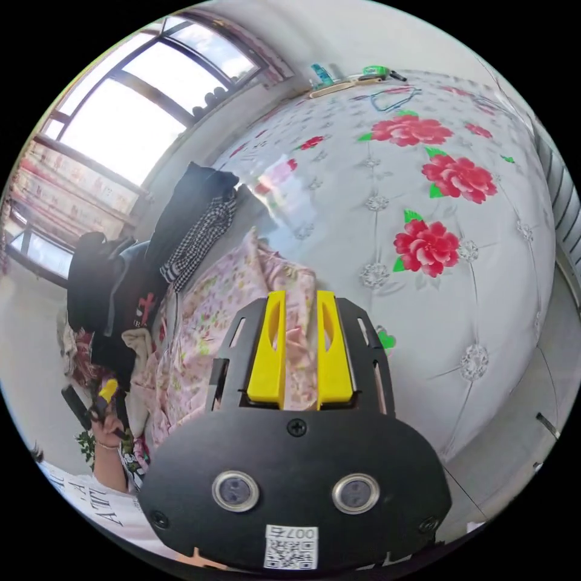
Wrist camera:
Please give distance of the spot at x=442, y=321 from the spot at x=328, y=219. Use centimetres. No need to be exact.
The 3D distance between the spot at x=442, y=321 and the spot at x=328, y=219 comes to 22 cm.
How far is the spot at x=340, y=228 from where the picture was taken? Use centimetres. No need to be exact.
In camera coordinates, the spot at x=340, y=228 has a depth of 25 cm.
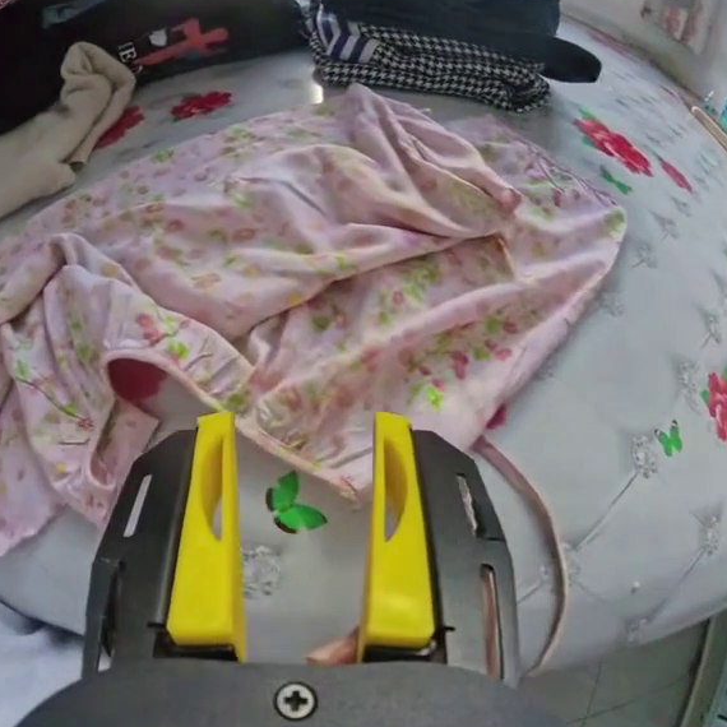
Please give distance of the spot at x=218, y=166 from the spot at x=543, y=489. Use centimetres. No need to be exact.
The 3D distance between the spot at x=218, y=166 and the spot at x=543, y=489 comes to 43 cm.
How far is the spot at x=543, y=489 from where the picture was taken? Use centimetres. No need to be exact.
In camera coordinates, the spot at x=543, y=489 has a depth of 24 cm.
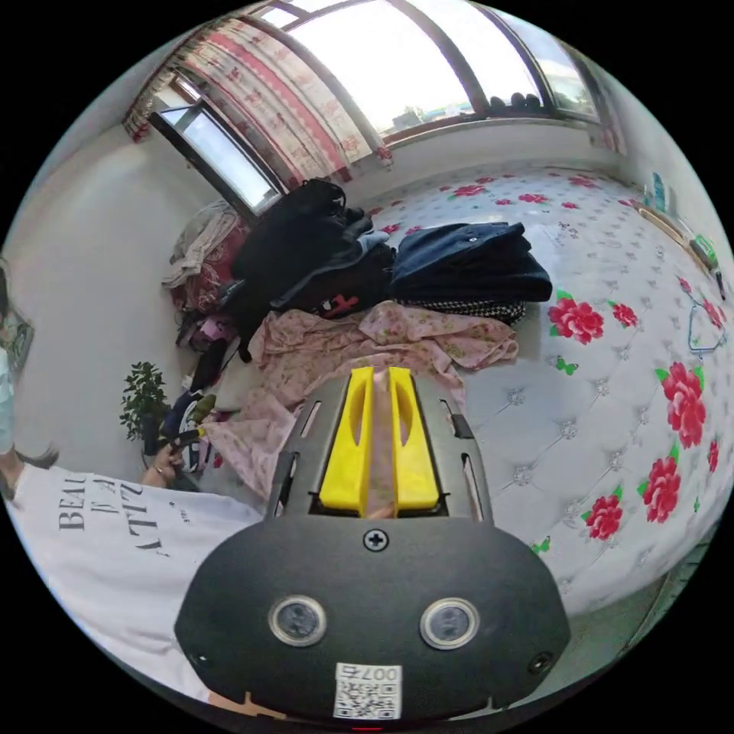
Please give distance of the spot at x=507, y=420 from the spot at x=533, y=262. Use centimetres. No need to be exact.
The 3D distance between the spot at x=507, y=420 and the spot at x=533, y=262 comes to 37 cm.
How far is the spot at x=492, y=488 from where the picture was taken? Use centimetres. No need to be exact.
In camera coordinates, the spot at x=492, y=488 has a depth of 33 cm.
